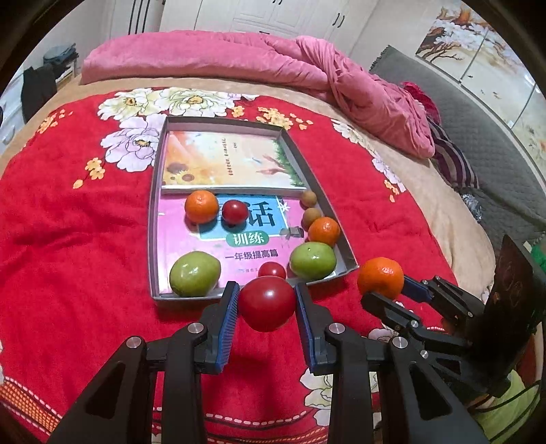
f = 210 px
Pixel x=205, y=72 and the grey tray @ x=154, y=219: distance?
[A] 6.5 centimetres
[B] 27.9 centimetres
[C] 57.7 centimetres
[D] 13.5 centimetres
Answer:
C
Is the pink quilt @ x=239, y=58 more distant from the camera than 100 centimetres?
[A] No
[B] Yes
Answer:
A
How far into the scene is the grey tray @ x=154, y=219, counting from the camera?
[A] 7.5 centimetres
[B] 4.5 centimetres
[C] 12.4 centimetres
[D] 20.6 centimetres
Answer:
D
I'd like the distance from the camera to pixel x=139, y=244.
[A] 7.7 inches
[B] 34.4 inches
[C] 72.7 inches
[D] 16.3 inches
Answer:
A
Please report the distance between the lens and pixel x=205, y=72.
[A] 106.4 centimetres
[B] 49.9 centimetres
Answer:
B
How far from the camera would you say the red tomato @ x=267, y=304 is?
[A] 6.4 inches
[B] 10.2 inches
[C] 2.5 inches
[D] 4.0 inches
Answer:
D
